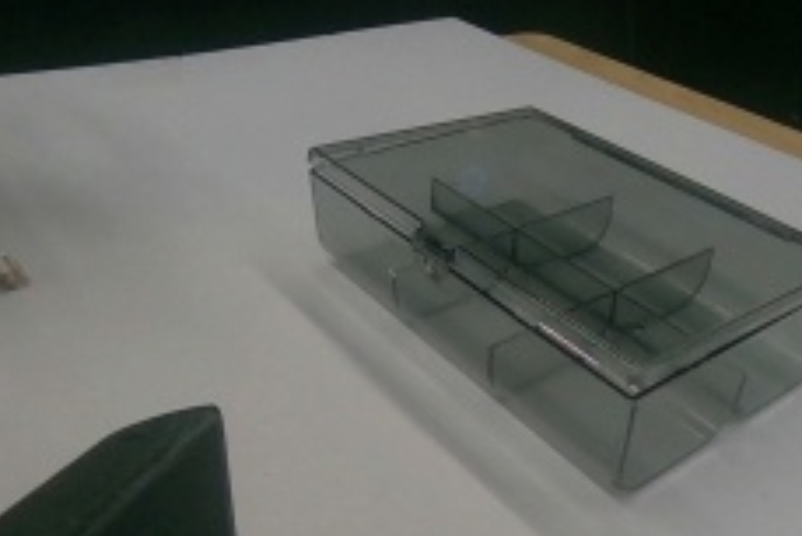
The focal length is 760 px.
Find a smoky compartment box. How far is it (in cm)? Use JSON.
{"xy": [628, 303], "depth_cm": 28.5}
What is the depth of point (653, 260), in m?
0.343
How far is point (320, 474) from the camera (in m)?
0.240
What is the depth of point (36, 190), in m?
0.375
